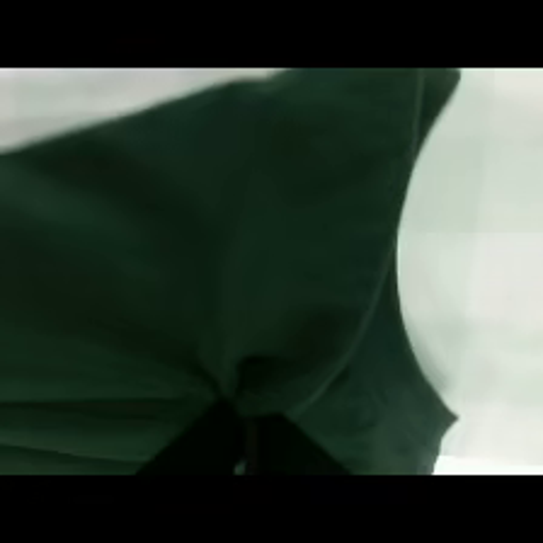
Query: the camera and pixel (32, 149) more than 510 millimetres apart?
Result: no
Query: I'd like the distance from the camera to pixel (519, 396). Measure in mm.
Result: 258 millimetres
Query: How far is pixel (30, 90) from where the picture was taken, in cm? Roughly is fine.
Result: 25 centimetres
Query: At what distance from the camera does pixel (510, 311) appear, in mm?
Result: 243 millimetres
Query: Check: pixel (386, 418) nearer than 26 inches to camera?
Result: yes
